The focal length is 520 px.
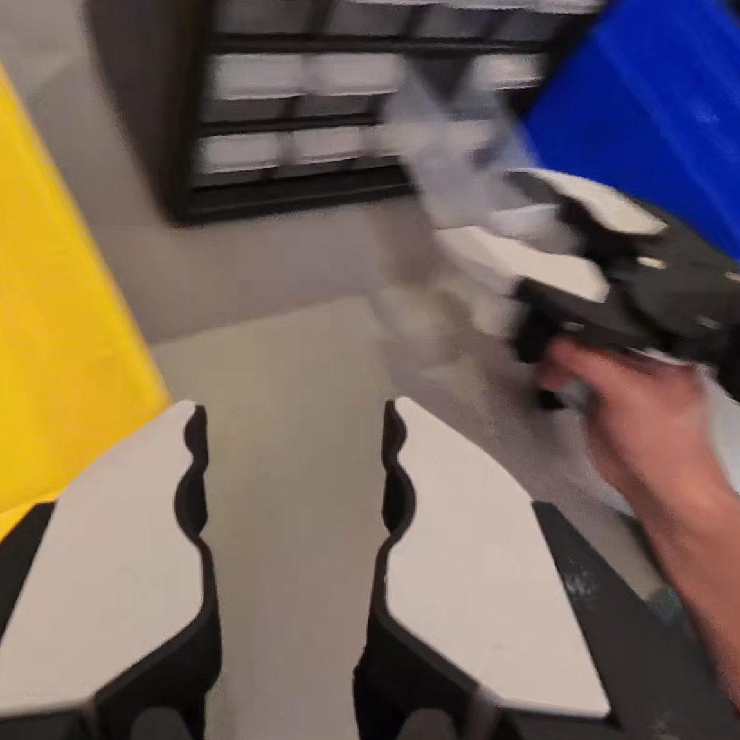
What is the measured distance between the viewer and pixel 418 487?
0.311 ft

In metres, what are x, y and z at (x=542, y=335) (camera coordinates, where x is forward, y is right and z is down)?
(0.305, 0.091, -0.016)

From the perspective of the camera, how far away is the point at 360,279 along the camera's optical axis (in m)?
0.381

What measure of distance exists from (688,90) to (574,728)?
2.243 feet

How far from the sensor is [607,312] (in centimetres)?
28.5

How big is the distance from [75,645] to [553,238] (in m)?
0.346

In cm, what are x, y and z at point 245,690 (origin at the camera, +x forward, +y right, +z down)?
(23.0, -6.1, 15.8)

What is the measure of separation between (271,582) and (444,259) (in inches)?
10.97

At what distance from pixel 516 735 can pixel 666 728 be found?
0.66 inches

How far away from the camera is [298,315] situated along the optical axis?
0.343 metres

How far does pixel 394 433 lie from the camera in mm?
121

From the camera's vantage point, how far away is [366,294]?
37.7 centimetres

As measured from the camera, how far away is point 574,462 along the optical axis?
391 millimetres

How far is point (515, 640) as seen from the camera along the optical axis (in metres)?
0.067

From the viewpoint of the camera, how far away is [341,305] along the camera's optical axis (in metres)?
0.363

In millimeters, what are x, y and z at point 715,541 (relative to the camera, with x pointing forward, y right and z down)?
(328, 203, 104)
